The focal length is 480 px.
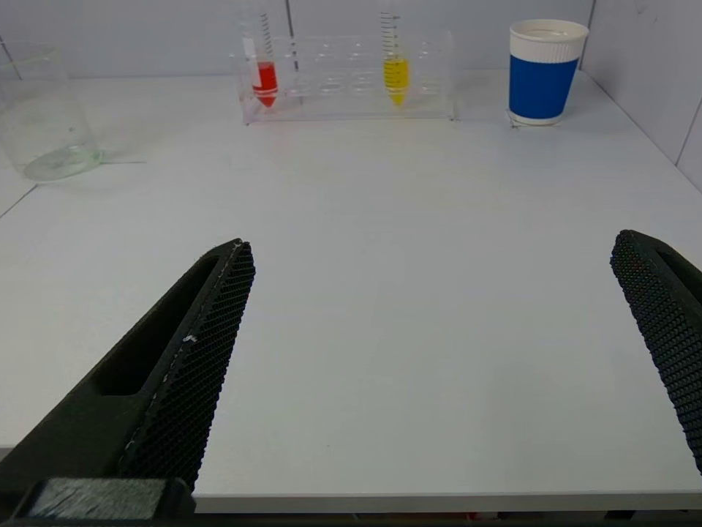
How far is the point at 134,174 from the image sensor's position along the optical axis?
0.47 m

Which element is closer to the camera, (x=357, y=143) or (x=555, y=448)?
(x=555, y=448)

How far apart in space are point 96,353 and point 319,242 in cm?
16.0

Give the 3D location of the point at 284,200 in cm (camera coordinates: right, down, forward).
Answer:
(-5.5, -5.4, 41.5)

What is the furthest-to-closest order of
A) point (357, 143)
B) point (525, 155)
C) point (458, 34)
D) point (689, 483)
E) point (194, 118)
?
point (458, 34) > point (194, 118) > point (357, 143) > point (525, 155) > point (689, 483)

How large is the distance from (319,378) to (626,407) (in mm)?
161

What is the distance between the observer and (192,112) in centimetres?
58.9

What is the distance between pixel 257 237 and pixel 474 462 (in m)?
0.23

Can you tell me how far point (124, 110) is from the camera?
1.990 feet

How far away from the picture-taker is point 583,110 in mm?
523

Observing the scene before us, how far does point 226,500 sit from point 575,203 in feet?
1.07

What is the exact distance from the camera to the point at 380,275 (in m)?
0.33

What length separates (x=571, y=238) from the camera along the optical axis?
0.34 metres

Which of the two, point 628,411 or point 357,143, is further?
point 357,143

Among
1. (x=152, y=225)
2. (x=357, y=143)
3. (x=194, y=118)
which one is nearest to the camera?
(x=152, y=225)

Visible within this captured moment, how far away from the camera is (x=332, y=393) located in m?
0.26

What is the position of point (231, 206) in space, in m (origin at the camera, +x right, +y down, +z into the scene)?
(-0.099, -0.048, 0.413)

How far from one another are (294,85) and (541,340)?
48.7 centimetres

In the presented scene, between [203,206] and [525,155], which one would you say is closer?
[203,206]

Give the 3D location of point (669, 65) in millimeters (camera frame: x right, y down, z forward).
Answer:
(299, -186, 420)

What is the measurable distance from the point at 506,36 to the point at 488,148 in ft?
0.86

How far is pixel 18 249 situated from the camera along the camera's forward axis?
15.24 inches

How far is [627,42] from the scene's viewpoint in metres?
0.50
